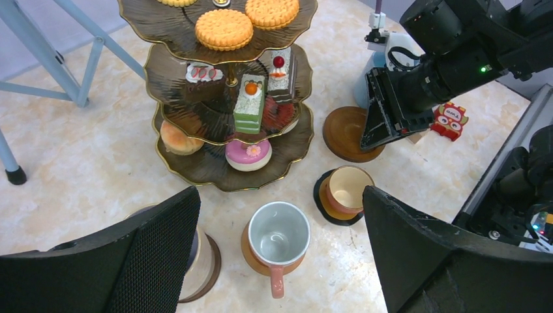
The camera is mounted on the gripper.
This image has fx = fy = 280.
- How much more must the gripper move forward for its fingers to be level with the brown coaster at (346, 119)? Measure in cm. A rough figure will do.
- 28 cm
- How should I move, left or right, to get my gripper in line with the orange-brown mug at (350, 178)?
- right
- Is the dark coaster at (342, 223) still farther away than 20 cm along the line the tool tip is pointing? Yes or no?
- no
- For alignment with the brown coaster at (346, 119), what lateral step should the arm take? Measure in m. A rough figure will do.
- right: 0.11 m
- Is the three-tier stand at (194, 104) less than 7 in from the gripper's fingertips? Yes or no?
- no
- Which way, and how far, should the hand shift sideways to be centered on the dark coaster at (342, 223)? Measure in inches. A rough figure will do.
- right: 4 in
